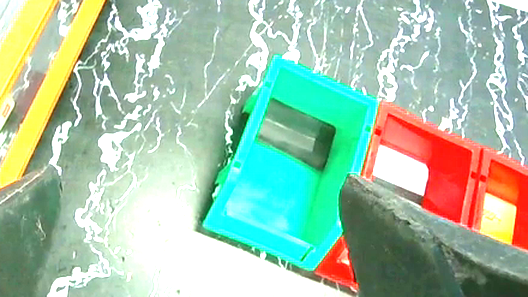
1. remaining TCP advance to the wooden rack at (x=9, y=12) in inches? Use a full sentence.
Moving straight along its axis, the tool tip reaches the level of the wooden rack at (x=9, y=12) after 8.4 inches.
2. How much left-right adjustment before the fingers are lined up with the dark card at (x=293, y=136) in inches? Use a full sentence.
In the left-right direction, the dark card at (x=293, y=136) is displaced from the claw by 4.0 inches right.
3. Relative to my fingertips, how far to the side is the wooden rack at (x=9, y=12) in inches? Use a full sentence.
The horizontal offset in the image from the tool tip to the wooden rack at (x=9, y=12) is 5.8 inches left.
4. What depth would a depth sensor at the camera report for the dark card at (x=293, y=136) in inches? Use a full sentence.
The dark card at (x=293, y=136) sits 20.9 inches from the camera.
